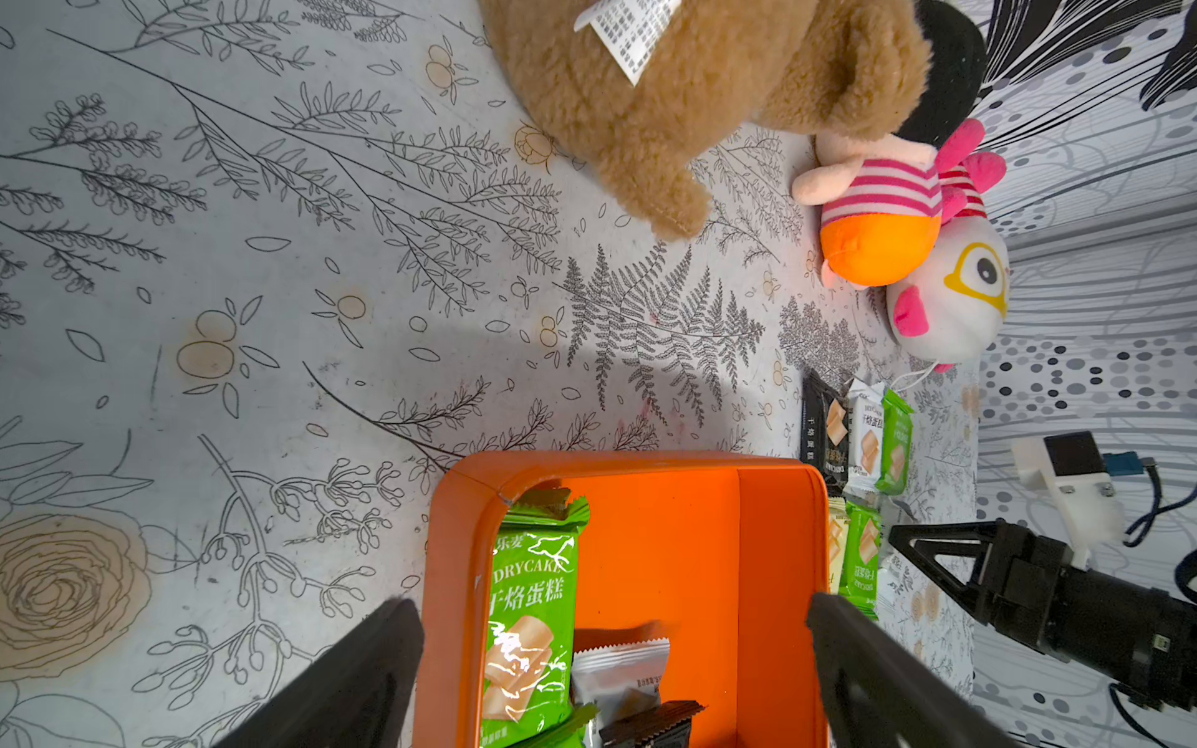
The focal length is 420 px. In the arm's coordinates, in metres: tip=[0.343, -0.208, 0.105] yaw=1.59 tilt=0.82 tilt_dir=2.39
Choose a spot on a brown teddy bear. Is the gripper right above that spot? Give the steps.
Brown teddy bear: pixel (804, 66)
Spot straight below the gripper: (501, 548)
Gap right in the image ≈ 0.141 m
Gap up in the image ≈ 0.206 m
Image right, in the arm's axes = (cos(yaw), sin(yaw)) = (cos(1.59), sin(1.59)) = (-0.019, 1.000)
Image up, in the arm's axes = (-sin(yaw), cos(yaw)) = (-1.000, -0.019)
Move = gap right · image right + gap up · image up = 0.141 · (-0.019, 1.000) + 0.206 · (-1.000, -0.019) = (-0.209, 0.137) m
Target = tip + move = (0.343, -0.208) + (-0.209, 0.137) = (0.134, -0.071) m
Length of the move = √((-0.209)² + 0.137²) = 0.250 m
Lined up (within 0.02 m)? 0.250 ≥ 0.02, so no
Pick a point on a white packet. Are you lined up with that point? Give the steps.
White packet: pixel (617, 674)
Spot straight below the gripper: (501, 548)
Gap right in the image ≈ 0.063 m
Gap up in the image ≈ -0.066 m
Image right, in the arm's axes = (cos(yaw), sin(yaw)) = (cos(1.59), sin(1.59)) = (-0.019, 1.000)
Image up, in the arm's axes = (-sin(yaw), cos(yaw)) = (-1.000, -0.019)
Move = gap right · image right + gap up · image up = 0.063 · (-0.019, 1.000) + (-0.066) · (-1.000, -0.019) = (0.065, 0.064) m
Target = tip + move = (0.343, -0.208) + (0.065, 0.064) = (0.408, -0.144) m
Length of the move = √(0.065² + 0.064²) = 0.091 m
Lined up (within 0.02 m)? 0.091 ≥ 0.02, so no
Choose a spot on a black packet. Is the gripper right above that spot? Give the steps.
Black packet: pixel (820, 450)
Spot straight below the gripper: (501, 548)
Gap right in the image ≈ 0.244 m
Gap up in the image ≈ 0.018 m
Image right, in the arm's axes = (cos(yaw), sin(yaw)) = (cos(1.59), sin(1.59)) = (-0.019, 1.000)
Image up, in the arm's axes = (-sin(yaw), cos(yaw)) = (-1.000, -0.019)
Move = gap right · image right + gap up · image up = 0.244 · (-0.019, 1.000) + 0.018 · (-1.000, -0.019) = (-0.023, 0.244) m
Target = tip + move = (0.343, -0.208) + (-0.023, 0.244) = (0.320, 0.036) m
Length of the move = √((-0.023)² + 0.244²) = 0.245 m
Lined up (within 0.02 m)? 0.245 ≥ 0.02, so no
